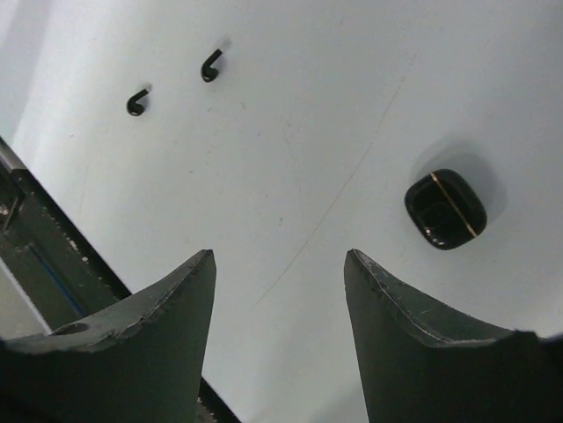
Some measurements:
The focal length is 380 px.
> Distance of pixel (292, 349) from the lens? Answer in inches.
~13.4 inches.
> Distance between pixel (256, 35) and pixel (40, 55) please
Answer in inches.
~12.1 inches.
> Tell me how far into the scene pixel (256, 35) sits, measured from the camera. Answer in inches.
~13.2 inches.
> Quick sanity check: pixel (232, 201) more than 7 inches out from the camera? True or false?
True.
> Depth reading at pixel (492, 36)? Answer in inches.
~10.2 inches.
